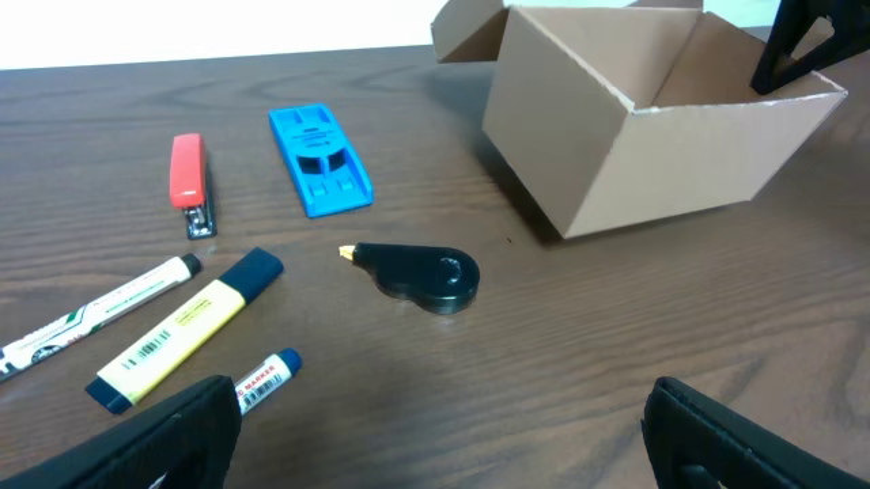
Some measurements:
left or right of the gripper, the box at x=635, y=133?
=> right
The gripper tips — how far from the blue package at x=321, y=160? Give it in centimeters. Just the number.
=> 28.8
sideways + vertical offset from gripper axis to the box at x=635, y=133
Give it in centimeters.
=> right: 10.4; up: 2.3
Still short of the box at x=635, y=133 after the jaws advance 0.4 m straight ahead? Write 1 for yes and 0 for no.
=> 0
